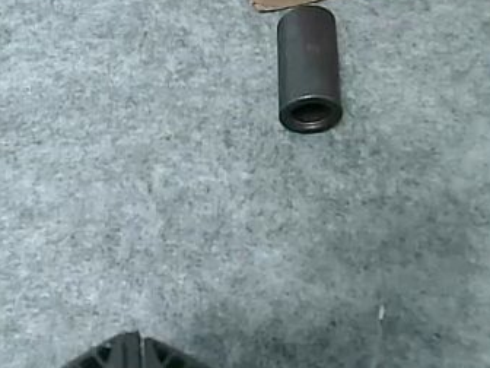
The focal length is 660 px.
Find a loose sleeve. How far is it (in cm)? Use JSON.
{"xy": [311, 67], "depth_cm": 19.0}
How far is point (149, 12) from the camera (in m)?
0.22
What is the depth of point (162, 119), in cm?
20.5
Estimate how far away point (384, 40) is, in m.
0.21
